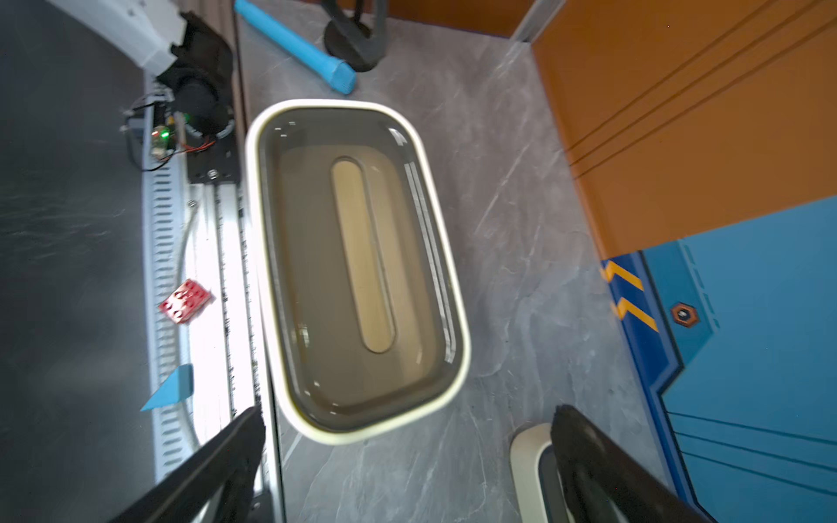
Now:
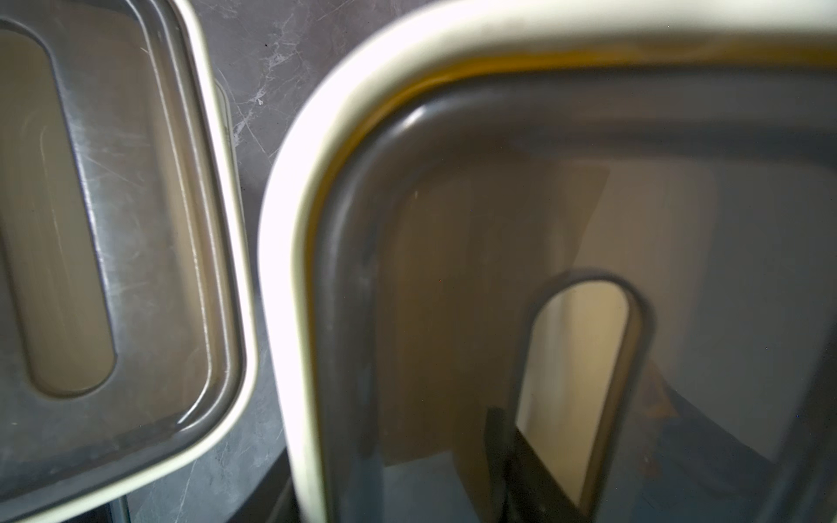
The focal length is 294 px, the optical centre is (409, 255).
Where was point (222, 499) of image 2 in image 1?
out of view
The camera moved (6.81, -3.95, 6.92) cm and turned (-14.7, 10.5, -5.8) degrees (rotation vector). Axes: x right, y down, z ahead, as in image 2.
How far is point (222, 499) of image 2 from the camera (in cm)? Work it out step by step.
Same point in image 1: out of view, so can't triangulate
Estimated depth ~ 38.9 cm
